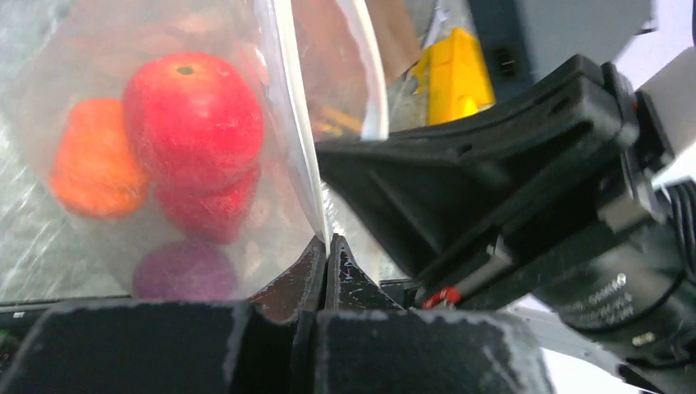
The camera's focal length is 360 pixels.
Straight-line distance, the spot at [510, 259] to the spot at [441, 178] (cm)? 3.7 cm
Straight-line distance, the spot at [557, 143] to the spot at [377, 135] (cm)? 7.0 cm
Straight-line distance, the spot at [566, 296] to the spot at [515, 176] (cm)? 4.6 cm
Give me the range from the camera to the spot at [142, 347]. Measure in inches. 1.2 in
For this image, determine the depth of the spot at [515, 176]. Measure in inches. 4.6 in
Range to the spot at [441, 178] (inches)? 5.3 in
